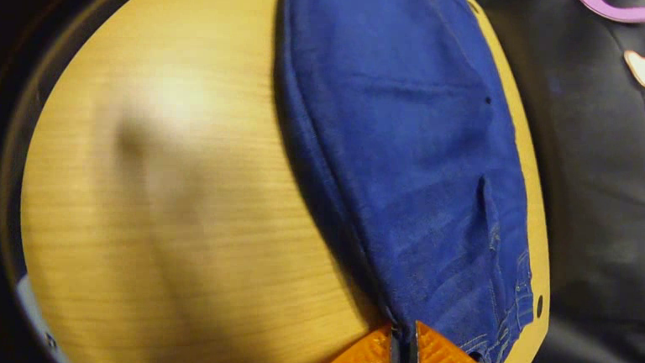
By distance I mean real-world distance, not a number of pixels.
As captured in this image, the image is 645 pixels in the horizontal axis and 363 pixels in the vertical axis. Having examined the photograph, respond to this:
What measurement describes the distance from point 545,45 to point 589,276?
0.717 metres

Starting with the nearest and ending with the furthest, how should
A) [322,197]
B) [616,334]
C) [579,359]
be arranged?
[322,197]
[616,334]
[579,359]

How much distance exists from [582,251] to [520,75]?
561mm

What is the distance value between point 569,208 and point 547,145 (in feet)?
0.620

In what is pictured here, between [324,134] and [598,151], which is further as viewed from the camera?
[598,151]

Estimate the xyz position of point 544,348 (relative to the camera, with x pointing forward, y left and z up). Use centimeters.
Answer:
(43.5, -61.1, -56.1)

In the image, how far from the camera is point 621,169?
306mm

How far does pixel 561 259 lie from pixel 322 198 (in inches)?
26.67

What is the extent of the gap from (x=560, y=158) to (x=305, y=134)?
2.128ft

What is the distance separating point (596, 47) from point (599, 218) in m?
0.513

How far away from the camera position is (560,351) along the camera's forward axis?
38.3 cm

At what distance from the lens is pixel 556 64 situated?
0.435 meters

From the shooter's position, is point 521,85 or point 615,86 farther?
point 521,85

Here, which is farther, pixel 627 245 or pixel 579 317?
pixel 579 317

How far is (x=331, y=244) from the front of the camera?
12.0 cm

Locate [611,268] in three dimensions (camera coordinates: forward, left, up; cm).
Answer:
(30.7, -63.8, -21.2)

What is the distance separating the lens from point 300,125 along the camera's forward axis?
117mm

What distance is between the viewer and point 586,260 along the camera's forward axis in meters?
0.372

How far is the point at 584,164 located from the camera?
1.283 feet

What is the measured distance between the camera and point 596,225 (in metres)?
0.358

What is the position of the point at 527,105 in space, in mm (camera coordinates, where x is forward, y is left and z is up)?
(526, -504, 250)

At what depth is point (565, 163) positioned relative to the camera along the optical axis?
437 mm

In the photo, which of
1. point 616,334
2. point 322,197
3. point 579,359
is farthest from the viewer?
point 579,359
